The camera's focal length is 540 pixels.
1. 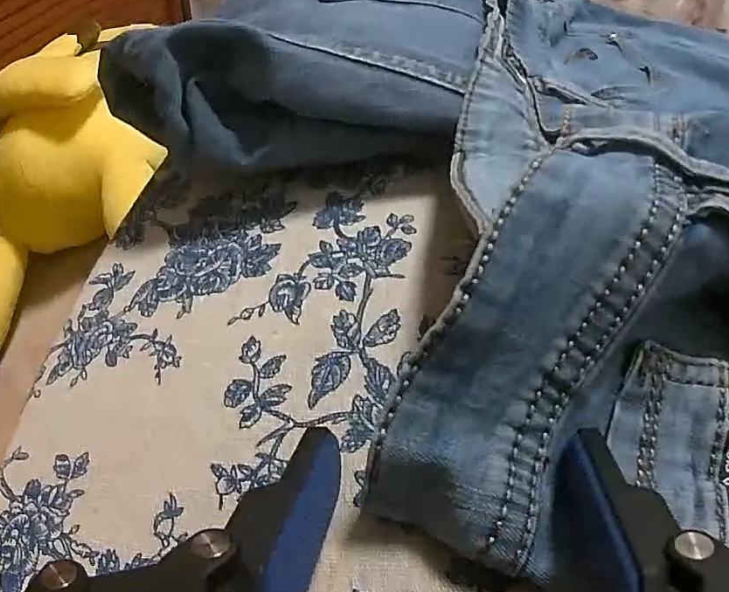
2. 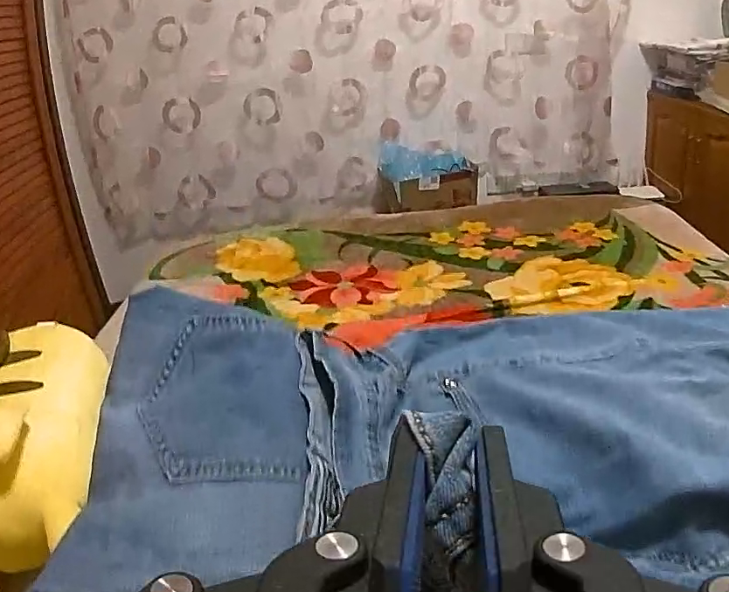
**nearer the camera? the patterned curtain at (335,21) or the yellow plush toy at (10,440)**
yellow plush toy

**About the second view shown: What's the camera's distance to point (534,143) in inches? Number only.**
87.3

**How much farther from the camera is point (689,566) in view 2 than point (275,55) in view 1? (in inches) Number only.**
1.9

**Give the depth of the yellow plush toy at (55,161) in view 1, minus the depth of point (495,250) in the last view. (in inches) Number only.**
-34.3

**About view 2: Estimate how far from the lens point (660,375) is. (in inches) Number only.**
15.1

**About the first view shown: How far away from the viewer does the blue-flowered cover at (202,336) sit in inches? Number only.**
6.9

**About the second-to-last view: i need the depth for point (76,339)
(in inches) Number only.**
7.0

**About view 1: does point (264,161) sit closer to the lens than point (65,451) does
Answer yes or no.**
no

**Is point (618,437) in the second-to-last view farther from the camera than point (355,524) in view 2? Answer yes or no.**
yes

